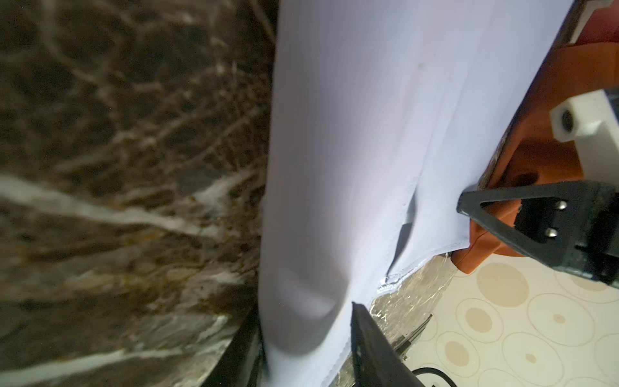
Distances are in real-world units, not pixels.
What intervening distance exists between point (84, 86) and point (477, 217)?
0.26 m

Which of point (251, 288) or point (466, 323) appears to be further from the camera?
point (466, 323)

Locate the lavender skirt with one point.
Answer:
(352,134)

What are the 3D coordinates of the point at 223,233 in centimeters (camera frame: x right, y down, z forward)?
(-2.6, 1.2, 6.7)

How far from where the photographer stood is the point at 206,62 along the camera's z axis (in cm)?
4.7

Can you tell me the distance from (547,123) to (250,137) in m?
0.39

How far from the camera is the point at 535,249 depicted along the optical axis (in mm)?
172

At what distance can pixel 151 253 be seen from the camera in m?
0.06

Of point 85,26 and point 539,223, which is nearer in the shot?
point 85,26

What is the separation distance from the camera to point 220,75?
49mm

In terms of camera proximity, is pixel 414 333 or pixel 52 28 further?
pixel 414 333

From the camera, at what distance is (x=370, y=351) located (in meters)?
0.07

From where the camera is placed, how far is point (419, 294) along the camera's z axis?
0.37 m

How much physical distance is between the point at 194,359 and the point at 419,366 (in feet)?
2.80

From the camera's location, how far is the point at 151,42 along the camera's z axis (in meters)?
0.04

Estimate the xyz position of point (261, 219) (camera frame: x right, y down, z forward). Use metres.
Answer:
(-0.016, 0.008, 0.075)

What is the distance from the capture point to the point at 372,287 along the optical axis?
15.5 centimetres

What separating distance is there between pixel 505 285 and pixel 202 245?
2.593 ft
